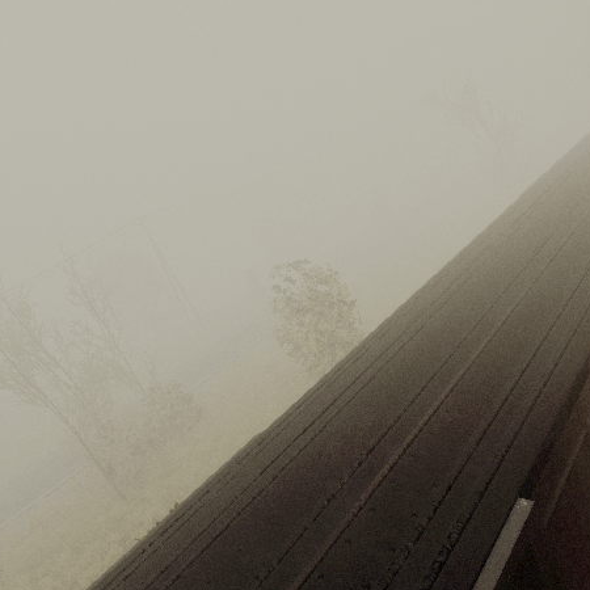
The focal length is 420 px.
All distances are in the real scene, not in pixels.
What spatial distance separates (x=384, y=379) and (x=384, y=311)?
1834 centimetres

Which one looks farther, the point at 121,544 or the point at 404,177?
the point at 404,177

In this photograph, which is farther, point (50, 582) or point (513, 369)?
point (50, 582)

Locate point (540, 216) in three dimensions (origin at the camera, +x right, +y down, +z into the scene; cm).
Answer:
(485, -149, 845)

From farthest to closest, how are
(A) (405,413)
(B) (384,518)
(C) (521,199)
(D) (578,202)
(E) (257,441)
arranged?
(C) (521,199)
(D) (578,202)
(E) (257,441)
(A) (405,413)
(B) (384,518)

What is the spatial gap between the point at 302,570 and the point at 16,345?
16.6 metres

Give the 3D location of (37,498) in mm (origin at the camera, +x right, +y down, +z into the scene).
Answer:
(-13177, 10493, 20580)

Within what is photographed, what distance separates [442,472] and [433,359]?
1814mm

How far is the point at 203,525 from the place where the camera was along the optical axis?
4059 mm

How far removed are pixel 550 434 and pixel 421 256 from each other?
89.8 feet

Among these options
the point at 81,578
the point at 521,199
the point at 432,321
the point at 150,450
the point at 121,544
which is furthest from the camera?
the point at 150,450

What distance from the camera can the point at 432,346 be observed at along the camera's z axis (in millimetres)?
5410

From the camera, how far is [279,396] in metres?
19.1

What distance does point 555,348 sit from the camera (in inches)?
179

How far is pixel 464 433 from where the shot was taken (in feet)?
12.5

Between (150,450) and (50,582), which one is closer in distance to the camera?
(50,582)

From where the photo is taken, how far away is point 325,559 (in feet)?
10.1

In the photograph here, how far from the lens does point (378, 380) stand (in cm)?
521

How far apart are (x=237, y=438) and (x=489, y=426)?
14202mm

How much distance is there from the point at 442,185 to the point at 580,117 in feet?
64.1
